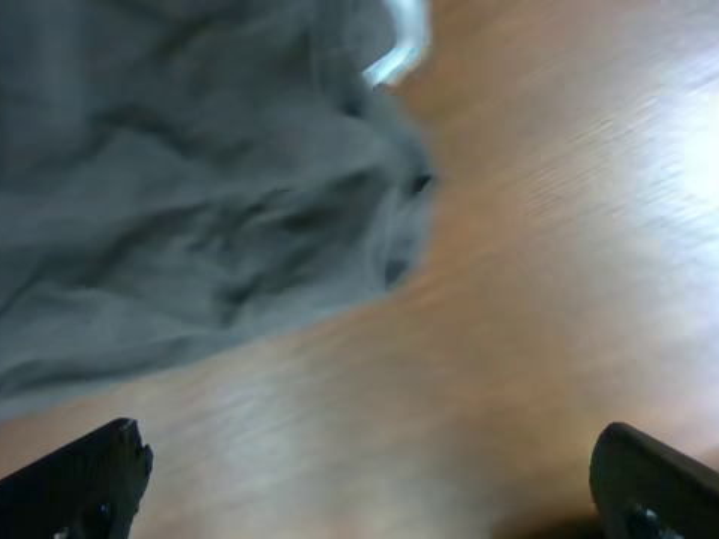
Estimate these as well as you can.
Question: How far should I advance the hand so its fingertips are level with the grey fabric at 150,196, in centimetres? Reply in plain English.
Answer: The axial distance from the jaws to the grey fabric at 150,196 is 12.3 cm.

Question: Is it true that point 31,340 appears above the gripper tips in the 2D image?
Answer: Yes.

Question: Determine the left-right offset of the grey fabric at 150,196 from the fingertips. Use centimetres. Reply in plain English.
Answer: The TCP must translate sideways to align with the grey fabric at 150,196, by 9.2 cm to the left.

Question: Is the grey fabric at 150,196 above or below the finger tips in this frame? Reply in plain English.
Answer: In the frame, the grey fabric at 150,196 is above the finger tips.

